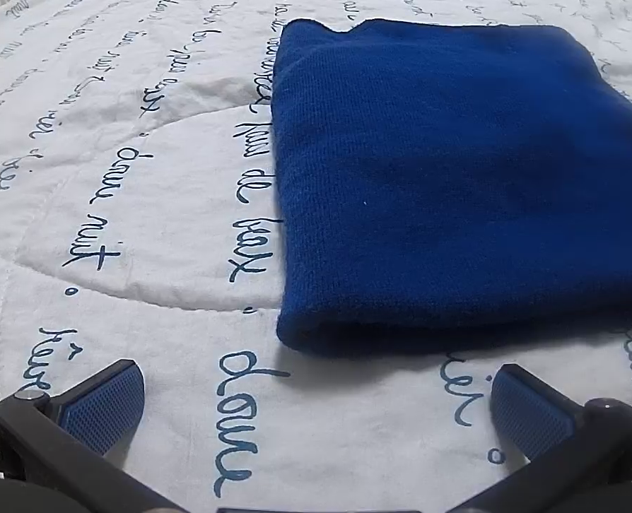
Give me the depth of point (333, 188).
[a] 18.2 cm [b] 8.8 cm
a
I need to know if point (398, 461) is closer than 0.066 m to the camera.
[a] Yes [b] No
b
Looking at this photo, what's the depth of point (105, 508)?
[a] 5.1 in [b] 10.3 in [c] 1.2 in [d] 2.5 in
d
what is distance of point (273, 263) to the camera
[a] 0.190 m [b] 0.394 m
a
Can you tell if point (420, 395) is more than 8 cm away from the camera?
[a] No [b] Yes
b
